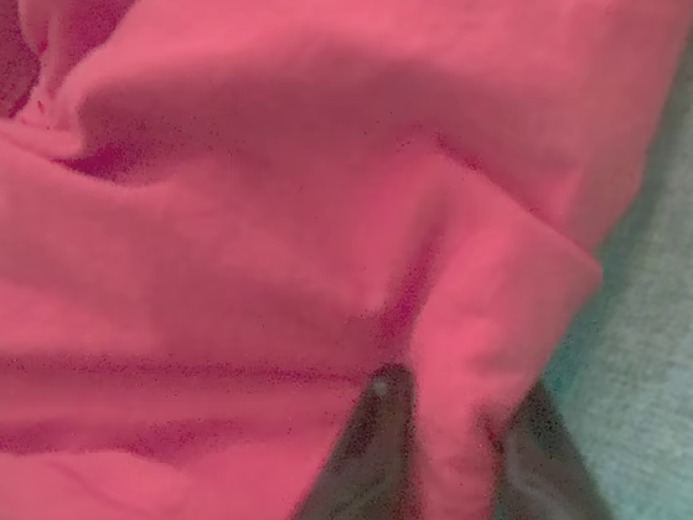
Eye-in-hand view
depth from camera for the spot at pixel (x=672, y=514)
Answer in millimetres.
Around 73 mm.
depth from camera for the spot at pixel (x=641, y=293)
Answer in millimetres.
Around 90 mm.
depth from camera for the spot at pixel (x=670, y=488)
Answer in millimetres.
Around 75 mm.
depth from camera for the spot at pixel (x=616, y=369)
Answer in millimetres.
Around 86 mm.
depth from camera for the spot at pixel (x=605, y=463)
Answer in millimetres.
Around 81 mm.
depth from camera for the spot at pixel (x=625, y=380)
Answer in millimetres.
Around 85 mm.
